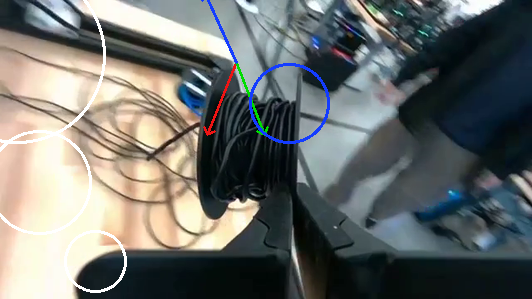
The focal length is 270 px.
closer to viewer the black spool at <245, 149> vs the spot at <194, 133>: the black spool at <245, 149>
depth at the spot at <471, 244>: 256.7 centimetres
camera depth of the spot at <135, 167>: 36.8 centimetres
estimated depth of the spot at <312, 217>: 7.3 centimetres
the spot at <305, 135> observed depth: 217.7 centimetres
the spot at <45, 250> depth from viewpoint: 26.6 centimetres
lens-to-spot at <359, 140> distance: 264.9 centimetres
